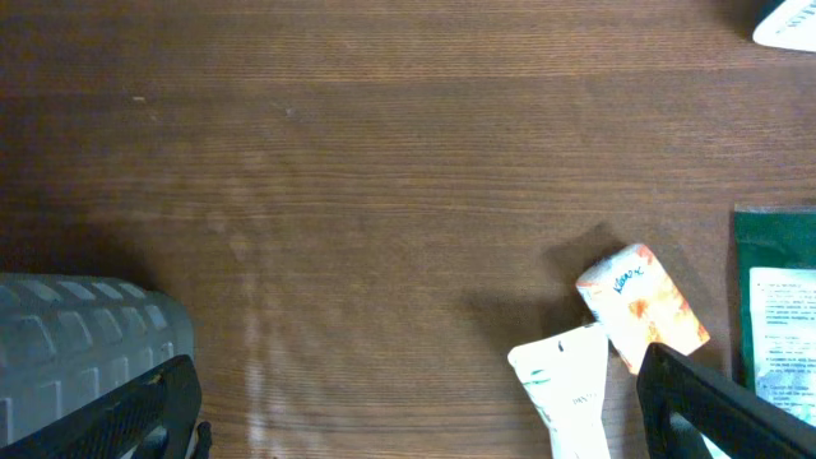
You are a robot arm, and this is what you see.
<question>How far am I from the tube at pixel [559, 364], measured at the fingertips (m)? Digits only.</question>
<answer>0.202</answer>
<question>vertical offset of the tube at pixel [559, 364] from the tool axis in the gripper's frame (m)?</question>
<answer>down 0.121</answer>
